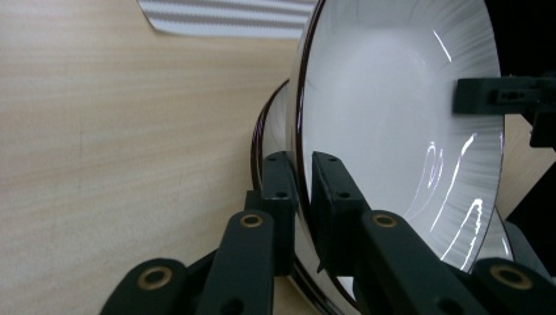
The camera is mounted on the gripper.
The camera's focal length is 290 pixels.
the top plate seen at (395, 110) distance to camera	17.2 centimetres
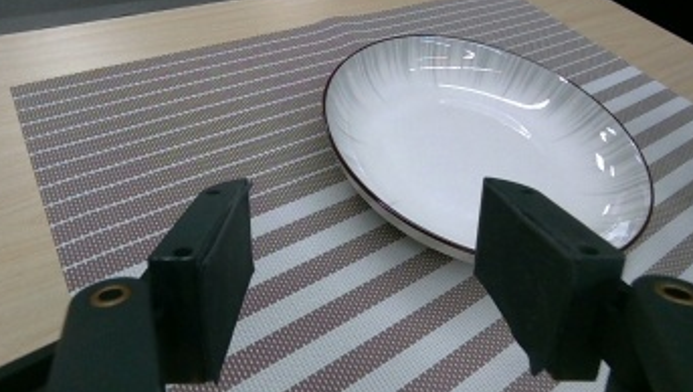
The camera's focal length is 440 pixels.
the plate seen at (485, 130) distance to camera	29.4 centimetres
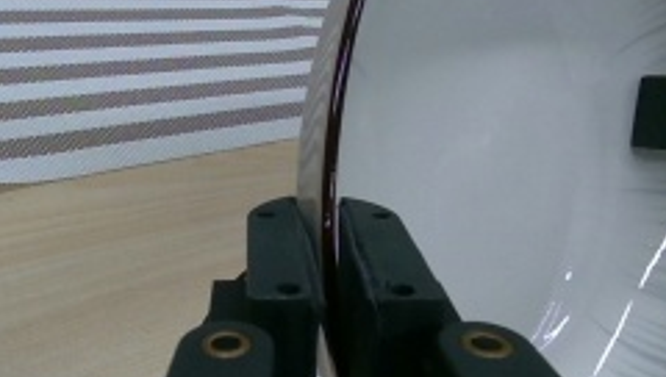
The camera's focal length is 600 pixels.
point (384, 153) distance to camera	15.4 centimetres
